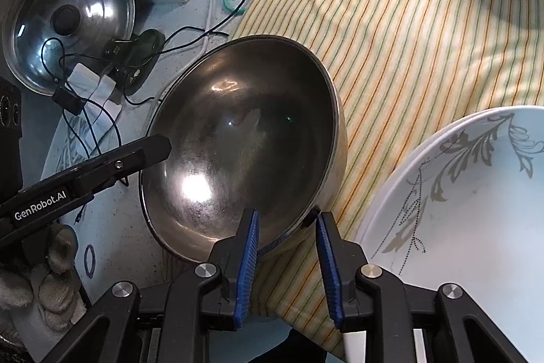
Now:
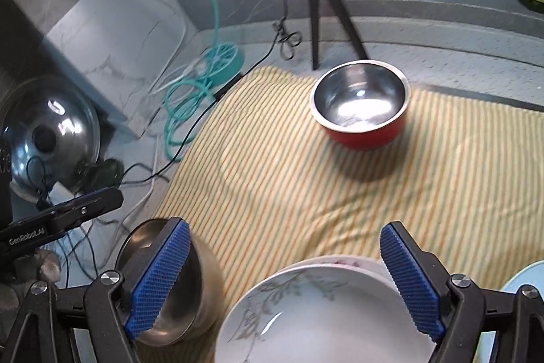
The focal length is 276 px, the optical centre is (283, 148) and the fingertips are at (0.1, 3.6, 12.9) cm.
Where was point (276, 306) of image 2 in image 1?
[453, 185]
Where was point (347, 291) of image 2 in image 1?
out of view
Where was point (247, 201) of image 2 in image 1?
[364, 36]
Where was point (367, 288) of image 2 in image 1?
out of view
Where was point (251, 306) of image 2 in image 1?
[420, 184]
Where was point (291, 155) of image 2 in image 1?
out of view
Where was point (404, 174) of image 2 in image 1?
out of view
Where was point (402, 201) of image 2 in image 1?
out of view
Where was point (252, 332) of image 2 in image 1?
[409, 236]
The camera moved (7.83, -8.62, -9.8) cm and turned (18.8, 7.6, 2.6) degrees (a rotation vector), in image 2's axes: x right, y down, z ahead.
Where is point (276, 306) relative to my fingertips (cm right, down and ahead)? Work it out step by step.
In image 1: (453, 185)
Lens distortion: too large to triangulate
Depth ≈ 21.6 cm
Right of the camera ≈ -0.6 cm
Down from the camera ≈ 14.0 cm
From the fingertips = (right, down, depth) - fingertips = (-0.6, 14.0, 21.6) - (0.1, 3.6, 12.9) = (-0.7, 10.4, 8.7) cm
Is that point where the fingertips would close? no
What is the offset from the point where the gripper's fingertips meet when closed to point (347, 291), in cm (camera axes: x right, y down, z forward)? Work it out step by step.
In image 1: out of view, so can't triangulate
Depth ≈ 20.4 cm
Right of the camera ≈ 5.4 cm
Down from the camera ≈ 12.0 cm
From the fingertips = (right, down, depth) - fingertips = (5.4, 12.0, 20.4) - (0.1, 3.6, 12.9) = (5.3, 8.4, 7.5) cm
Is that point where the fingertips would close? no
